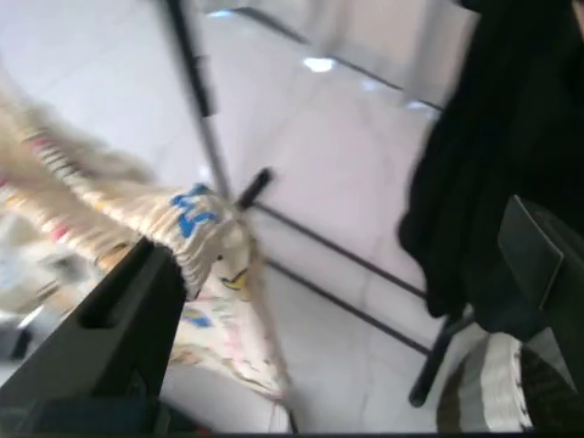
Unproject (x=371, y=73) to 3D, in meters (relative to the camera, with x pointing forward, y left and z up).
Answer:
(1.536, -0.316, 0.574)

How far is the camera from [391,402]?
1.004 m

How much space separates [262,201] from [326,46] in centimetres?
70.7

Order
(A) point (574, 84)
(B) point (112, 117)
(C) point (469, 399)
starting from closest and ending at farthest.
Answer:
1. (A) point (574, 84)
2. (C) point (469, 399)
3. (B) point (112, 117)

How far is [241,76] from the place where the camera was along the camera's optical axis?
5.146 feet

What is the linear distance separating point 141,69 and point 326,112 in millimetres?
747

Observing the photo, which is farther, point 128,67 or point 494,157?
point 128,67

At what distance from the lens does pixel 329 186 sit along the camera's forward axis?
4.352 ft

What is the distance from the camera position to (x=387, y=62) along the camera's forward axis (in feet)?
4.833

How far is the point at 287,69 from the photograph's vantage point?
1579 mm

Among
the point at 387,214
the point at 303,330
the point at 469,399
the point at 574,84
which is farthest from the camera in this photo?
the point at 387,214

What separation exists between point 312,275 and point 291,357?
241 millimetres

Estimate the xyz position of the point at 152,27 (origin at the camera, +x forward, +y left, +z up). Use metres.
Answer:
(1.695, 0.579, 0.802)

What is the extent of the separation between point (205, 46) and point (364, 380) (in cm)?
139.3

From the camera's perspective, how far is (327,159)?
1377 millimetres

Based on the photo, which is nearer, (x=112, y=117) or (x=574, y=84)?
(x=574, y=84)

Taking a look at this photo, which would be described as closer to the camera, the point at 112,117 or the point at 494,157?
the point at 494,157

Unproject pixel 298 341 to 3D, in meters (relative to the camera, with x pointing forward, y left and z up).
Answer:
(1.092, -0.020, -0.339)

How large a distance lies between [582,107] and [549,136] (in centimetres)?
3.7

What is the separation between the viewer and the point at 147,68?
1.588m

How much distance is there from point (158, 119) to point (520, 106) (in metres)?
1.326

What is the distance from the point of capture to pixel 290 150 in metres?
1.401

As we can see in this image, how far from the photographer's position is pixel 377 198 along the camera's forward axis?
130.2 centimetres
